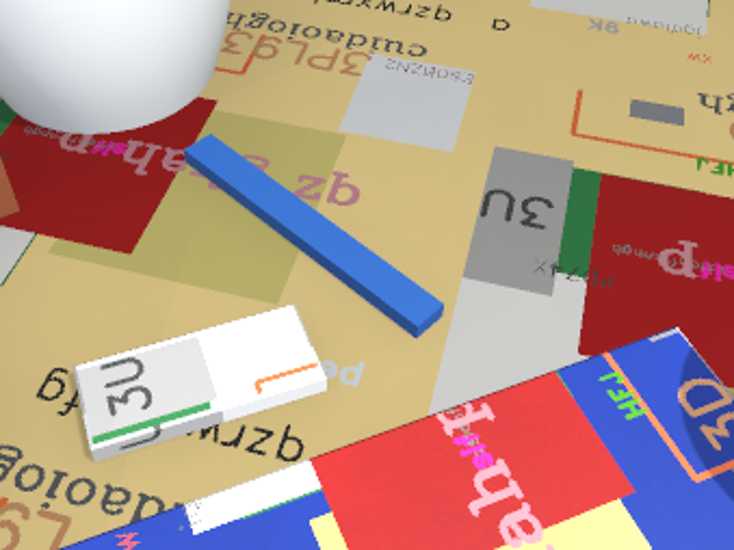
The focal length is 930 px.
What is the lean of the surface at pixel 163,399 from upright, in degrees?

90

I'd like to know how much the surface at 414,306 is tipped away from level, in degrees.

1

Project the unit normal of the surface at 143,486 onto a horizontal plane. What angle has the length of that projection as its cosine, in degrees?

90

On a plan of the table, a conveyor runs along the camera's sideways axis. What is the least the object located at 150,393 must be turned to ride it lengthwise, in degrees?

21

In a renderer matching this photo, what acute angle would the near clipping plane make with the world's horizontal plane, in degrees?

40

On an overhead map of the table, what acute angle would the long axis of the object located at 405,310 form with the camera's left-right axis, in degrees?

44

